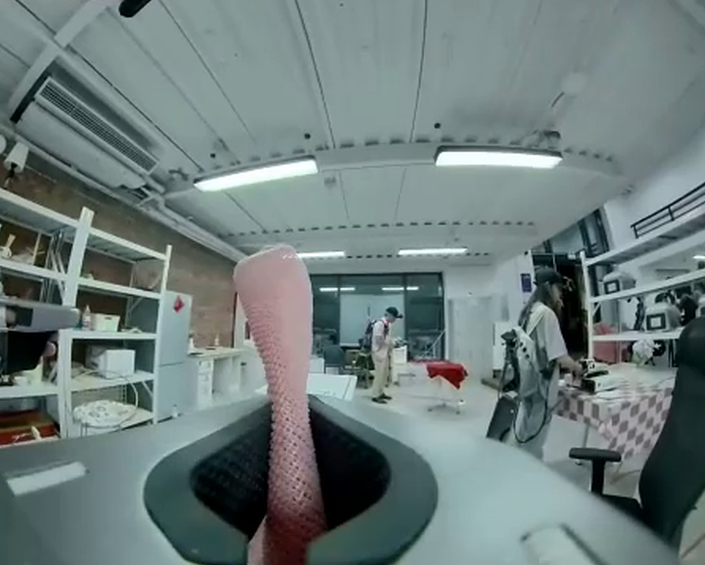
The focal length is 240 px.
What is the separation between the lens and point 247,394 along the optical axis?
3.616 meters

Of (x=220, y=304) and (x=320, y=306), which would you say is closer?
(x=220, y=304)

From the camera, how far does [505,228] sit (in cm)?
388.1

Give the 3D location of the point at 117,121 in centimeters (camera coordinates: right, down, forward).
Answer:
(-190.5, -139.8, 113.9)

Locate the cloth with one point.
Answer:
[275,339]

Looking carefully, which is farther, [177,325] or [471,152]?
[177,325]

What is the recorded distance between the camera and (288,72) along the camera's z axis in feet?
4.181

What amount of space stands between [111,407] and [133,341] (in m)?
1.067

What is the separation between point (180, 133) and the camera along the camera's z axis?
158.2 centimetres

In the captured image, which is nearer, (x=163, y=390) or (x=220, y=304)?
(x=163, y=390)

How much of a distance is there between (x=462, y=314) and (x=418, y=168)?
11.156 ft

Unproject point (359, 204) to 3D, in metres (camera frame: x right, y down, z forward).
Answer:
(0.121, -1.083, 3.279)

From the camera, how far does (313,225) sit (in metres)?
3.909

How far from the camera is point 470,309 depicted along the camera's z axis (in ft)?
15.971

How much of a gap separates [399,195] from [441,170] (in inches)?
26.73

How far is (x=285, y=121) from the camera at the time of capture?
5.636ft

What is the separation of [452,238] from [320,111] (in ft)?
9.944

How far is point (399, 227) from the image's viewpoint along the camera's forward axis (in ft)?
13.015
